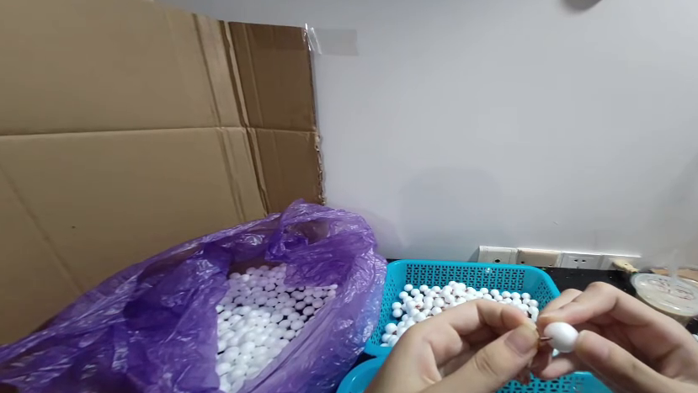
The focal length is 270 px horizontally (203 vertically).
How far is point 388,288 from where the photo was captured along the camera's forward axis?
46.7 cm

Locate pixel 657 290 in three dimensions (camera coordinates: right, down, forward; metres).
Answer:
(0.428, 0.186, 0.274)

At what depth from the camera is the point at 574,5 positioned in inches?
11.71

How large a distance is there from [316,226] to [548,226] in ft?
1.504

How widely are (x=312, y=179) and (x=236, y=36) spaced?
0.305m

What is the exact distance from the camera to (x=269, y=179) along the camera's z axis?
58.2 cm

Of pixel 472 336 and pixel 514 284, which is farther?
pixel 514 284

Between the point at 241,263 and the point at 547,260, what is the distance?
23.20 inches

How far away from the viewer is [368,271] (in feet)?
1.104

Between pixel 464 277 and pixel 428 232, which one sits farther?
pixel 428 232

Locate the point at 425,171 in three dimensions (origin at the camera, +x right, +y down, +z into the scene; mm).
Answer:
(145, -66, 514)

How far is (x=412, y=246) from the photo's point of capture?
0.576 metres

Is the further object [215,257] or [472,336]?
[215,257]

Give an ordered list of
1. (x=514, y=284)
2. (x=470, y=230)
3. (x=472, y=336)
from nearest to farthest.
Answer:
1. (x=472, y=336)
2. (x=514, y=284)
3. (x=470, y=230)

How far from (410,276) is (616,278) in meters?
0.444

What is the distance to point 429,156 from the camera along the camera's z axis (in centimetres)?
49.2

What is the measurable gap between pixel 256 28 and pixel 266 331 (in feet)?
1.881

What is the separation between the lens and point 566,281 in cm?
44.7

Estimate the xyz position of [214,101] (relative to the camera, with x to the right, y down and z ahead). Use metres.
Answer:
(-0.196, -0.199, 0.507)

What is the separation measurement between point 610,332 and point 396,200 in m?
0.453

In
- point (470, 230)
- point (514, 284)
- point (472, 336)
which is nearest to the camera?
point (472, 336)

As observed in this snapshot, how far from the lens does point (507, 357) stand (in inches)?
4.16

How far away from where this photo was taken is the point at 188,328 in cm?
36.1
